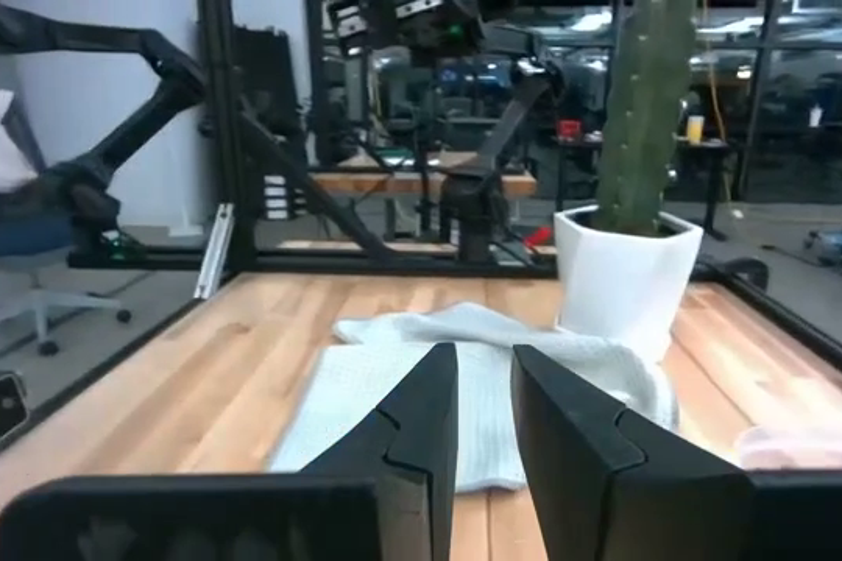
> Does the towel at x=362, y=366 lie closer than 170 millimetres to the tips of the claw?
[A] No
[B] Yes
A
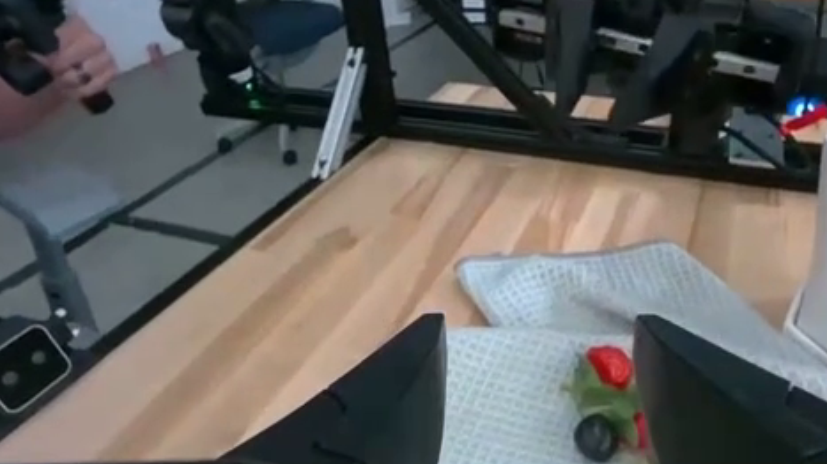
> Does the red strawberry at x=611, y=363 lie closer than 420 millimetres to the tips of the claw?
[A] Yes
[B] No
A
